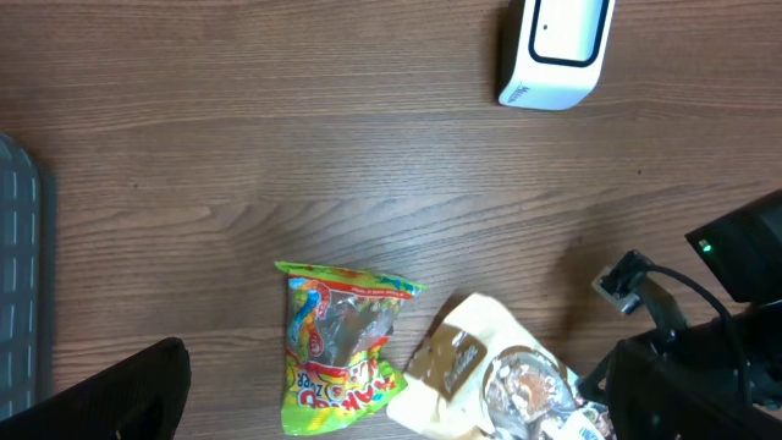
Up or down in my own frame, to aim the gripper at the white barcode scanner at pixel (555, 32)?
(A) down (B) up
(B)
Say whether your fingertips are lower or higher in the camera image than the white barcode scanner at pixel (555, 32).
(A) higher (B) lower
(B)
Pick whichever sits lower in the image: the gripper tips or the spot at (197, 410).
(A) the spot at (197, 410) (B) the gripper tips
(A)
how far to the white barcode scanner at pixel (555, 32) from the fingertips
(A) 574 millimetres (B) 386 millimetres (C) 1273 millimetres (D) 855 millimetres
(B)
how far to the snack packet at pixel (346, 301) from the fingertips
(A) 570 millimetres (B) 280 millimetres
(B)
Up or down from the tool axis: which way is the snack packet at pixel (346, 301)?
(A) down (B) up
(A)
